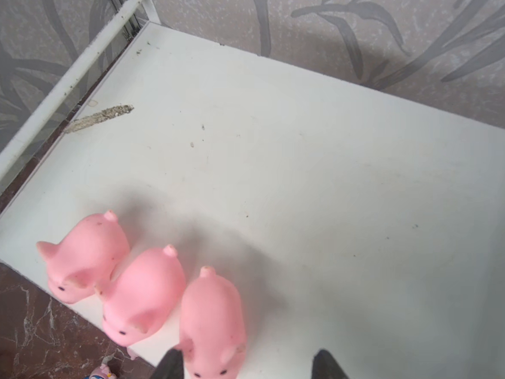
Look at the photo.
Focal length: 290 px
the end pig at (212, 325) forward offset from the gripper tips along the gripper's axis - 1.1 in
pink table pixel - not in the image
